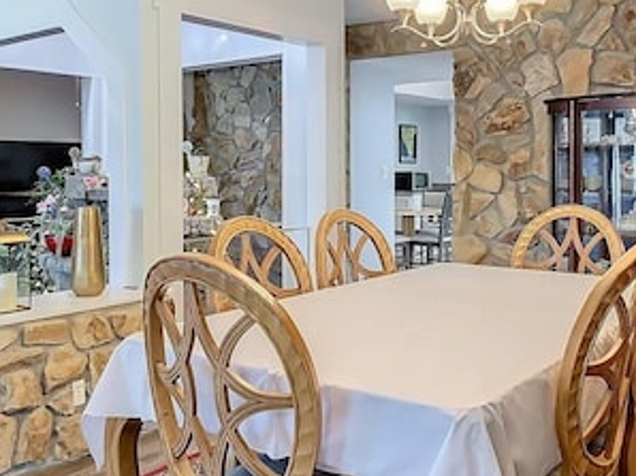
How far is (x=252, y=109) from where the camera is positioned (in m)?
7.06

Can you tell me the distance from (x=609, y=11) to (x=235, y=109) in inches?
145

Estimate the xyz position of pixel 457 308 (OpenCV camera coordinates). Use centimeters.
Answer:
(45, 22, 241)

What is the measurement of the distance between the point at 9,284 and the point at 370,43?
3.62 meters

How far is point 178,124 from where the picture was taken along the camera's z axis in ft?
11.9

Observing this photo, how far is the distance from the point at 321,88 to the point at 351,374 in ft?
10.6

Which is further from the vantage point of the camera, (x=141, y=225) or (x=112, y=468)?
(x=141, y=225)

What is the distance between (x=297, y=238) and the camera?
4.80 metres

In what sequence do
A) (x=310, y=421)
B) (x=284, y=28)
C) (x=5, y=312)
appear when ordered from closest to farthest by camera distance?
1. (x=310, y=421)
2. (x=5, y=312)
3. (x=284, y=28)

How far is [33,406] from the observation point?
10.4 ft

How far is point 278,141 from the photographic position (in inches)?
273

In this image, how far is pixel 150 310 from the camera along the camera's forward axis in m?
1.62

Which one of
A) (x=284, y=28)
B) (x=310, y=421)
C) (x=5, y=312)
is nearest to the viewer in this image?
(x=310, y=421)

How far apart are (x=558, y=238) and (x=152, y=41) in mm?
2942

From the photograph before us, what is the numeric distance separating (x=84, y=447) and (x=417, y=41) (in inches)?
147

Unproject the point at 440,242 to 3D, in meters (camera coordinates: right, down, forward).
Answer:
(1.41, 0.04, 8.45)

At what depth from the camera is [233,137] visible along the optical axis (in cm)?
721

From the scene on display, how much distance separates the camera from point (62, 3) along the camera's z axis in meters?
3.91

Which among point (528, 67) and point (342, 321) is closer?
point (342, 321)

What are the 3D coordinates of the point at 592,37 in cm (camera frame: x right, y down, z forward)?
(181, -132, 475)

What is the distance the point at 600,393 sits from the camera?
1898 mm

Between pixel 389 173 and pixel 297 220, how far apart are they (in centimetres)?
204
